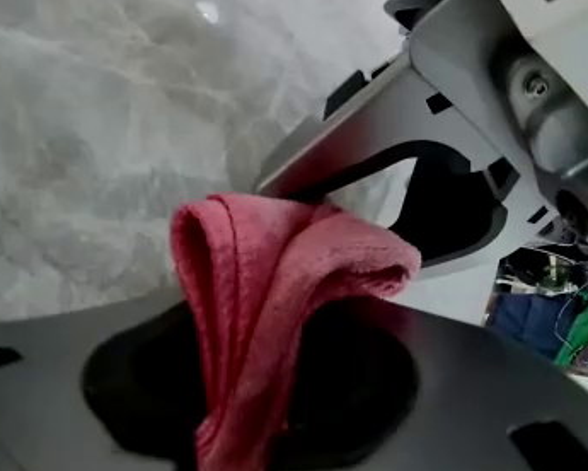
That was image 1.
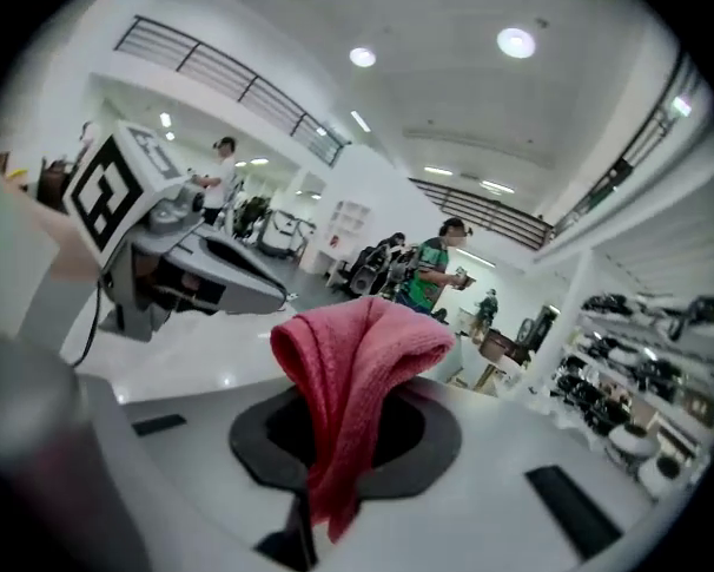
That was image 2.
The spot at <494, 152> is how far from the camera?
348.3 centimetres

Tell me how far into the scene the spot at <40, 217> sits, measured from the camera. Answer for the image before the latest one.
8.5 centimetres

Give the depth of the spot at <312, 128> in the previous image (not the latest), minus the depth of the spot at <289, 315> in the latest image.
-54.5 centimetres

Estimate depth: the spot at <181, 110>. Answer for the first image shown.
10.9 centimetres

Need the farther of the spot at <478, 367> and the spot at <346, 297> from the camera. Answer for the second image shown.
the spot at <346, 297>

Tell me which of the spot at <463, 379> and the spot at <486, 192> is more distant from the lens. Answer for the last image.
the spot at <486, 192>

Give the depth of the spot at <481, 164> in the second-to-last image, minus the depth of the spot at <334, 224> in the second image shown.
-398.8 centimetres

